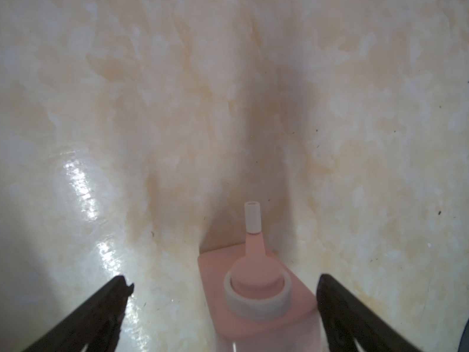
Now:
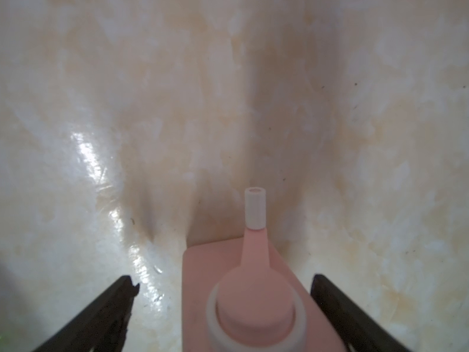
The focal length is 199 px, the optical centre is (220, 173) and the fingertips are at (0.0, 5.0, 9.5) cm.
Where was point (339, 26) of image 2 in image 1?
[302, 92]
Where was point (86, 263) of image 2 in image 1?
[113, 270]
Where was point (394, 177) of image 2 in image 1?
[352, 198]
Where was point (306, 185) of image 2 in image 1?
[286, 204]
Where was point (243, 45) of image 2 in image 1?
[236, 105]
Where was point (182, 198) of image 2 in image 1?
[192, 215]
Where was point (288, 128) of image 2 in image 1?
[270, 161]
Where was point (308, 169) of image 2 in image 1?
[287, 192]
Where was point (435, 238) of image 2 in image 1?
[393, 247]
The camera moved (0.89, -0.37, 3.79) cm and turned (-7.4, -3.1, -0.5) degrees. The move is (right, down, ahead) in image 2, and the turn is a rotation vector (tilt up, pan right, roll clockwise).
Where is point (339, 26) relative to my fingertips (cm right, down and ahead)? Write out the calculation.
In image 1: (302, 92)
Lens distortion: small
Corrected for the turn = (302, 92) rotated by (7.4, 3.1, 0.5) degrees = (322, 58)
Parallax in y = 58 - 26 = 32 px
Pixels from centre = 58 - 173 = -115 px
Depth = (focal length · move down - pixels from centre · move ahead) / parallax = (199 · (-0.37) - (-115) · 3.79) / 32 = (-73.63 - (-435.85)) / 32 = 362.22 / 32 = 11.3 cm
Right of the camera ≈ 6.8 cm
Down from the camera ≈ -7.8 cm
Offset = (right, down, depth) - fingertips = (6.8, -7.8, 11.3) - (0.0, 5.0, 9.5) = (6.8, -12.8, 1.8) cm
Between the fingers? no
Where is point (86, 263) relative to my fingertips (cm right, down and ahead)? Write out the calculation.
In image 1: (113, 270)
Lens distortion: small
Corrected for the turn = (113, 270) rotated by (7.4, 3.1, 0.5) degrees = (131, 237)
Parallax in x = 131 - 86 = 45 px
Pixels from centre = 131 - 220 = -89 px
Depth = (focal length · move right - pixels from centre · move ahead) / parallax = (199 · 0.89 - (-89) · 3.79) / 45 = (177.11 - (-337.31)) / 45 = 514.42 / 45 = 11.4 cm
Right of the camera ≈ -7.7 cm
Down from the camera ≈ 4.8 cm
Offset = (right, down, depth) - fingertips = (-7.7, 4.8, 11.4) - (0.0, 5.0, 9.5) = (-7.7, -0.2, 1.9) cm
Between the fingers? no
